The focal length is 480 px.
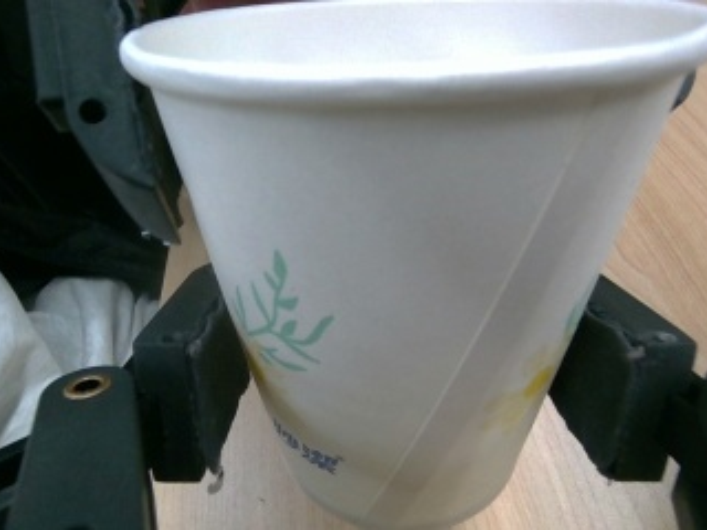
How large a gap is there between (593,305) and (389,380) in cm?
3.9

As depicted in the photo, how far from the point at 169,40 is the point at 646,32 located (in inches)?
2.58

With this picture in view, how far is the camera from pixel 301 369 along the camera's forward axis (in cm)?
6.5

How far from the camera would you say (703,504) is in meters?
0.063

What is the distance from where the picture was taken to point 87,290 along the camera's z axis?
27.9cm

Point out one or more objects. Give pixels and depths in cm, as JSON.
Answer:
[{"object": "cup", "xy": [414, 252], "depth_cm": 5.1}]

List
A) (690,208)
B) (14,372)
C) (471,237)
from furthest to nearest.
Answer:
(690,208)
(14,372)
(471,237)

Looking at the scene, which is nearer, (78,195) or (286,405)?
(286,405)

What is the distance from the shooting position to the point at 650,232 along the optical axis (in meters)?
0.247

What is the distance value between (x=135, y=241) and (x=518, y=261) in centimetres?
29.9

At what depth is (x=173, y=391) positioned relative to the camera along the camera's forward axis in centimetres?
6.9

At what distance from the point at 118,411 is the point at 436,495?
0.052 metres

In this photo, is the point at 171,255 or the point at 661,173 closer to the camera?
the point at 661,173

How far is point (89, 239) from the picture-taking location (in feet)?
0.936

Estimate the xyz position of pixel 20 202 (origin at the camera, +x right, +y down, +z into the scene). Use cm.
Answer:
(-19.7, -3.7, 28.2)

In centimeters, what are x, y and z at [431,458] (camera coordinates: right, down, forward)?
(1.2, 3.0, 7.3)

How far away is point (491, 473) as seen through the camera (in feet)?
0.269

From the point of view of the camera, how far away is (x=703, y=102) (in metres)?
0.304
